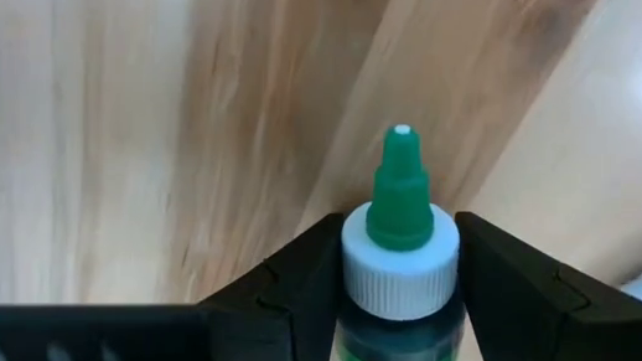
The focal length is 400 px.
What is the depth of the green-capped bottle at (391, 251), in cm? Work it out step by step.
True size ≈ 2.5 cm
Edge pixels: (343, 251), (457, 253)
Size in pixels = √((457 - 343)² + (253 - 251)²) = 114 px
Distance from the camera = focal length · true size / size in pixels = 400 · 2.5 / 114 = 8.8 cm
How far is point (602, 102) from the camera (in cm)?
10.3
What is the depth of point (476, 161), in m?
0.11
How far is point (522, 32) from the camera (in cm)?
9.0
